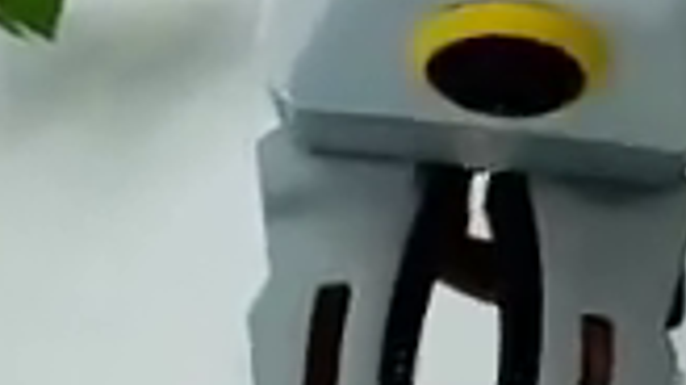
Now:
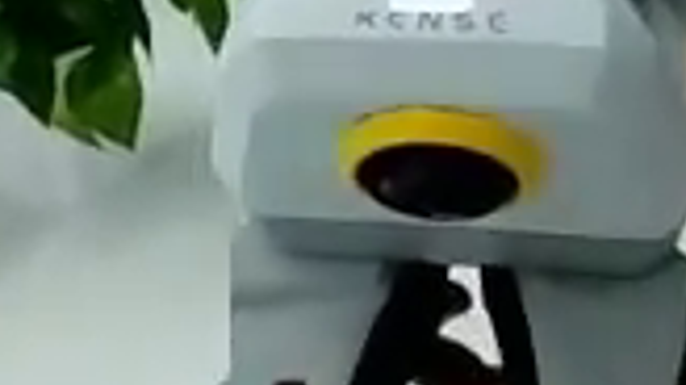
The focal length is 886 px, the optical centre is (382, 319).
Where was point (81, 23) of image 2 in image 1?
out of view
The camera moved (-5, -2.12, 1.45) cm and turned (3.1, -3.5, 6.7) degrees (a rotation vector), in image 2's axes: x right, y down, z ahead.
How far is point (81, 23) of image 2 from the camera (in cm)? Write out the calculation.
Match in image 1: out of view, so can't triangulate
Depth by eye: about 56.9 cm
